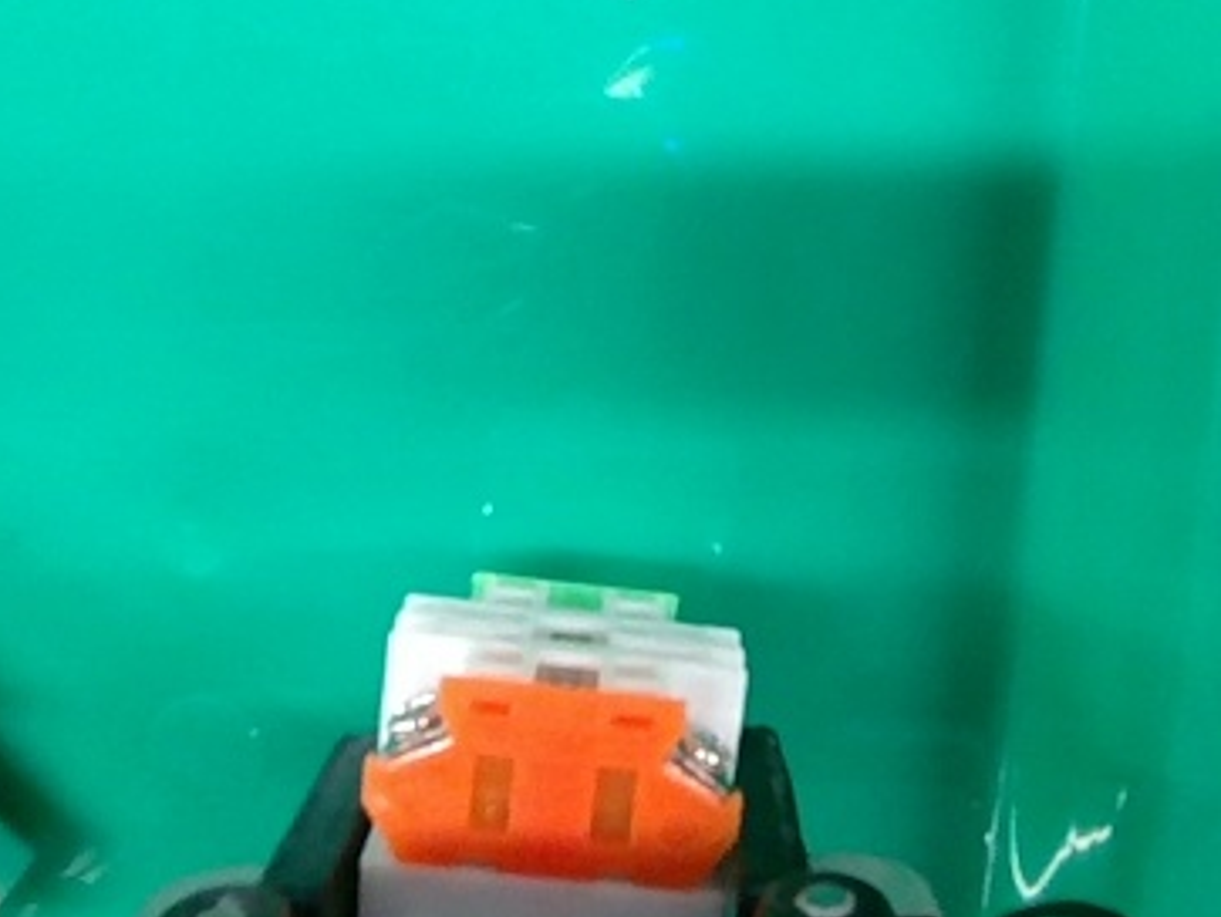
**how long is the thing, the orange block near [544, 777]
(in inches)**
about 1.4 in

**How far does the orange block near [544, 777] lie from the point of view of this shot in inches?**
about 4.9 in

**To grasp the orange block near [544, 777], what opening width is needed in inches?**
about 0.7 in

